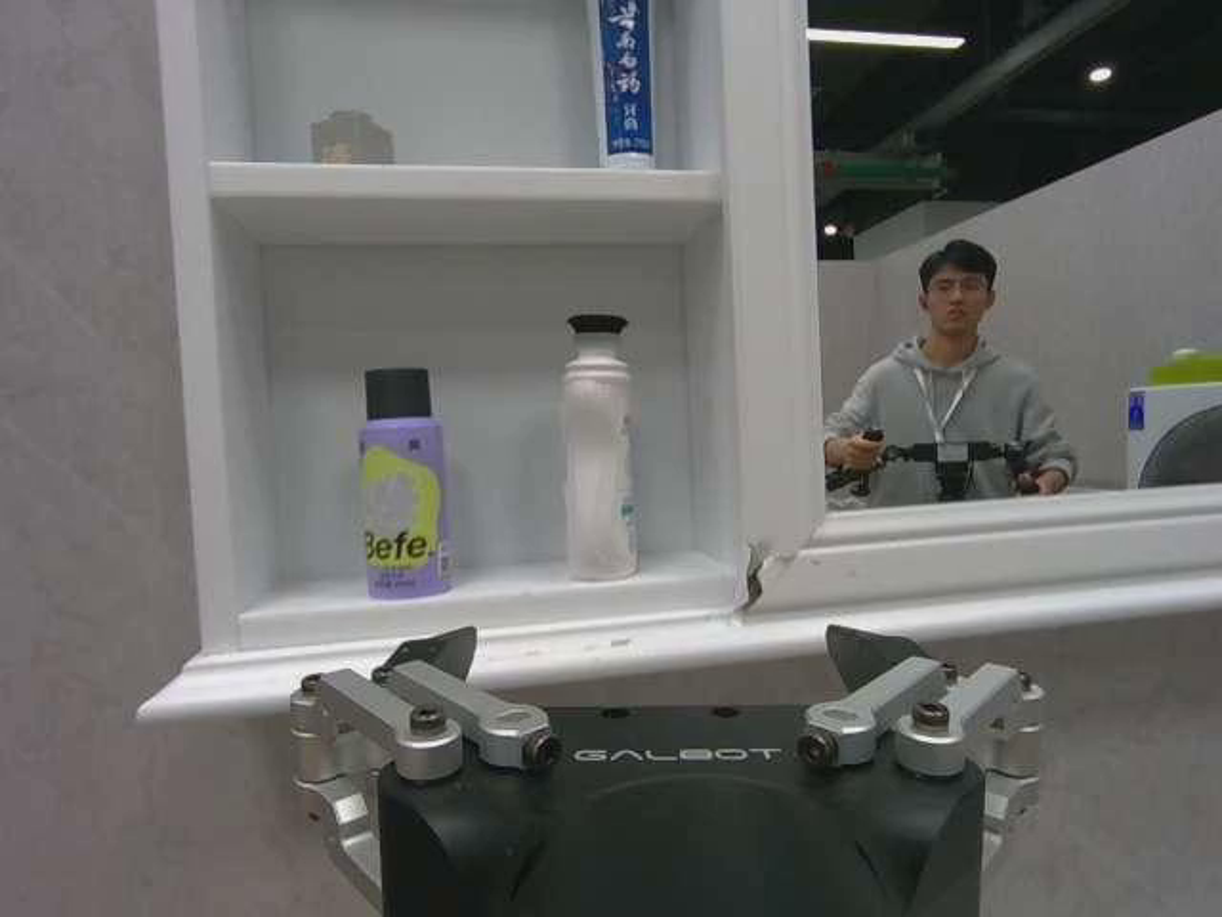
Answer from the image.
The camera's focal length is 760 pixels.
**Question:** Estimate depth: the purple-and-yellow bottle at (403, 488).
**Answer:** ~0.378 metres

**Question:** To pick up the taller white bottle at (602, 453), how wide is it across?
**Answer:** ~0.035 metres

**Question:** Need to know how long the taller white bottle at (602, 453) is before moving on.
**Answer:** ~0.141 metres

